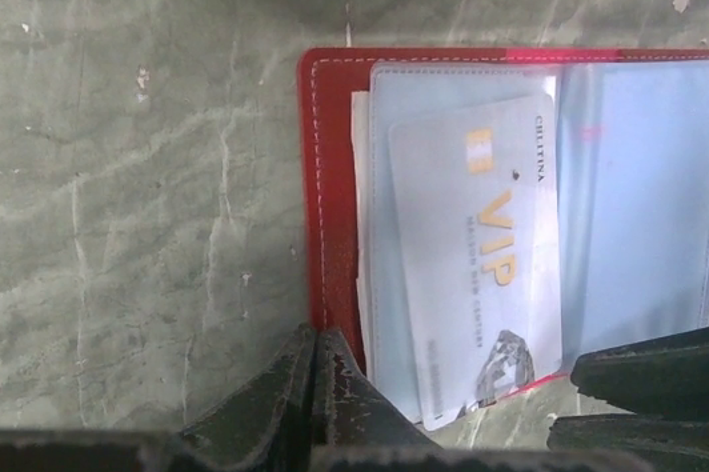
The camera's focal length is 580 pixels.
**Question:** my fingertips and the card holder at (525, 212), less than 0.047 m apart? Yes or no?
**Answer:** No

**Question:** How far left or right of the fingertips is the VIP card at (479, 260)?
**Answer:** Right 4.3 cm

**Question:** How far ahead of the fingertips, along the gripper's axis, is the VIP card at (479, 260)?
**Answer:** Roughly 2.1 cm

